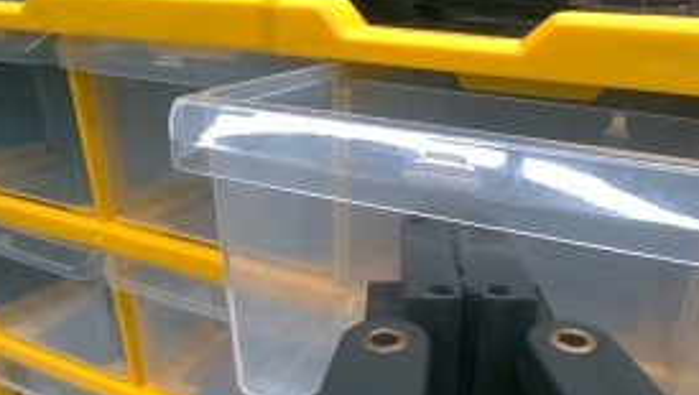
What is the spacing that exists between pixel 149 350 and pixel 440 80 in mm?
203

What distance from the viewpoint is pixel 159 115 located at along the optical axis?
229 mm

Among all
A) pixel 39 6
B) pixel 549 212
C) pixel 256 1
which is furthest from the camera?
pixel 39 6

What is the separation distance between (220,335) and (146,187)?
7.3 cm

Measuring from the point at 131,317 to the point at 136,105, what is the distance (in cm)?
10.9

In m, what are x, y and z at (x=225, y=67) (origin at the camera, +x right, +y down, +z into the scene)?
(-0.041, -0.043, 0.193)

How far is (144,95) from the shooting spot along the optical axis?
9.01 inches

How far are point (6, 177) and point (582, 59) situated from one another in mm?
309

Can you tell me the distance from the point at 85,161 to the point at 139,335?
0.090 m

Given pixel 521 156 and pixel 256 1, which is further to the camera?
pixel 256 1

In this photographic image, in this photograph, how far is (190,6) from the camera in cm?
19.3

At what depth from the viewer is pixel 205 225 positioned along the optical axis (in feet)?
0.775

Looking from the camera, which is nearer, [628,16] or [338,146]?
[338,146]

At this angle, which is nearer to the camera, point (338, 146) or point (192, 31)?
point (338, 146)

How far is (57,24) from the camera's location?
0.729 feet

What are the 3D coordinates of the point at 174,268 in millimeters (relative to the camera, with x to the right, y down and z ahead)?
(-74, 31, 245)

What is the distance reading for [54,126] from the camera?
13.49 inches

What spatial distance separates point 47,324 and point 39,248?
65 mm

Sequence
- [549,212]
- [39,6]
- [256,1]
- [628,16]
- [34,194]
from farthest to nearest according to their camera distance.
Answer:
[34,194] > [39,6] > [256,1] > [628,16] > [549,212]

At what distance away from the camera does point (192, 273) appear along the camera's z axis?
241 mm

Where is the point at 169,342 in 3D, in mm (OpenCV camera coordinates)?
(-87, 72, 276)

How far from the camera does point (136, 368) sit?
0.955 feet

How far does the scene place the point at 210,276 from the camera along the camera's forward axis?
0.775 feet
